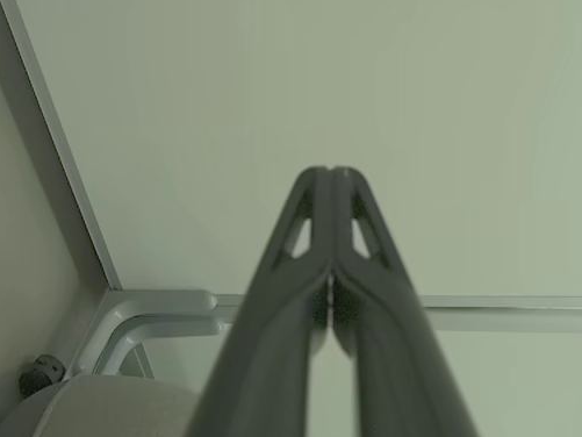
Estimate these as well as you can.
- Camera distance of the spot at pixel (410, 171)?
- 761 mm, roughly.
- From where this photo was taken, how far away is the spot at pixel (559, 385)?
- Roughly 988 mm.
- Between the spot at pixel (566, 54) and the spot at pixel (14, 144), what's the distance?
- approx 736 mm
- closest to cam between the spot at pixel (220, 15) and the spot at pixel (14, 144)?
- The spot at pixel (220, 15) is in front.
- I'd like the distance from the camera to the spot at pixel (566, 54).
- Maybe 619 mm.
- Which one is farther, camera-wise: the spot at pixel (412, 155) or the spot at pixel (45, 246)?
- Probably the spot at pixel (45, 246).
